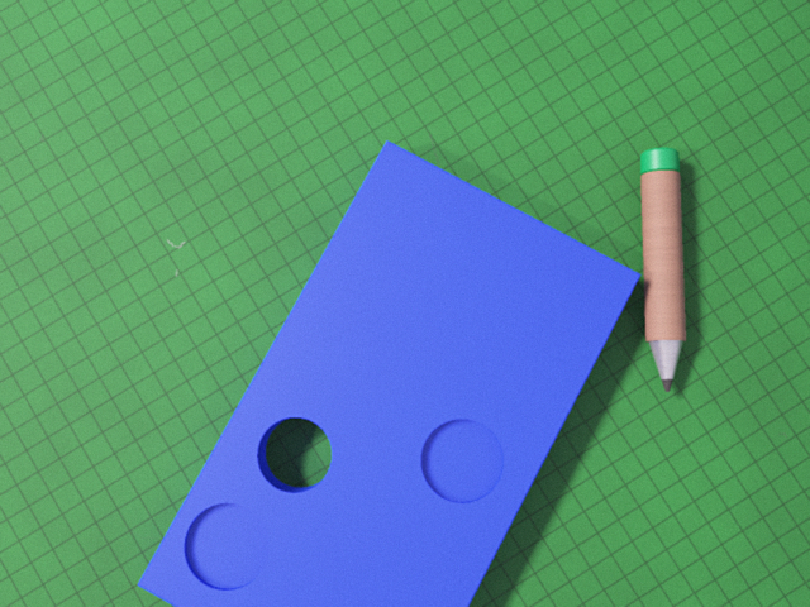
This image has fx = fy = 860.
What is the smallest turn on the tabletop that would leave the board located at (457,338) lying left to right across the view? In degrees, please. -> 61
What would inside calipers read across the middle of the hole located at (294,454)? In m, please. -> 0.028
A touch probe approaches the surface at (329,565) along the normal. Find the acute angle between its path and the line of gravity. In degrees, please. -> 0
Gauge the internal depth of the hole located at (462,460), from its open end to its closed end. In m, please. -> 0.004
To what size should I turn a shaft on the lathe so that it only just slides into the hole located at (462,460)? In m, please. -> 0.030
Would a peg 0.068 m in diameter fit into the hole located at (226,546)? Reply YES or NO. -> NO.
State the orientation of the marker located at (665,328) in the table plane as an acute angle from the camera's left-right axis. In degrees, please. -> 90
